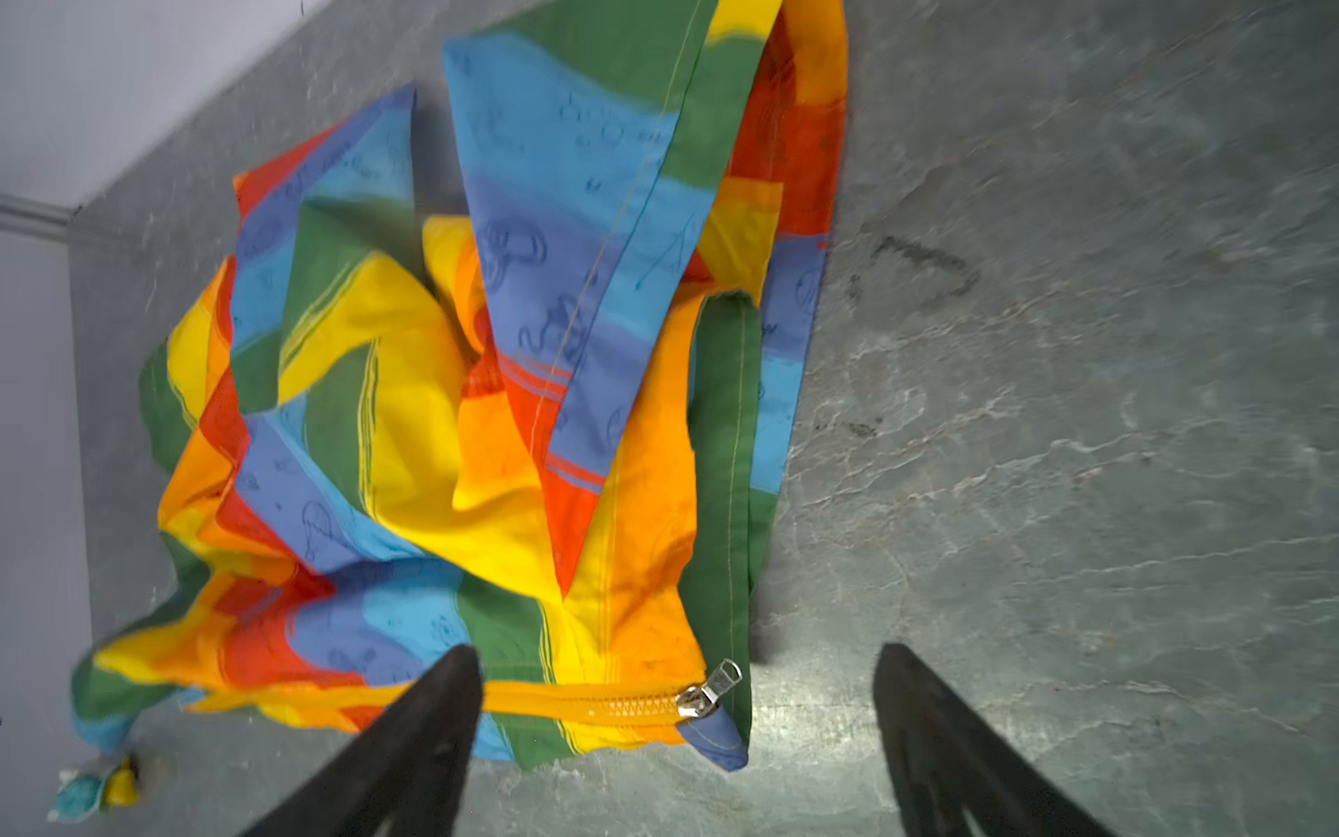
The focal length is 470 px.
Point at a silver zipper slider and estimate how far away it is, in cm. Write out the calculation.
Position in the image: (699, 699)
Endpoints: (681, 715), (739, 668)
Apparent size = √((739 - 681)² + (715 - 668)²) = 75 px
Actual size ≈ 3.1 cm
Depth = focal length × actual size / apparent size = 470 × 3.1 / 75 = 19.4 cm
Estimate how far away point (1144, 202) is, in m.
0.17
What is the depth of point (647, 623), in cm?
18.4
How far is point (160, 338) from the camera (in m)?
0.46
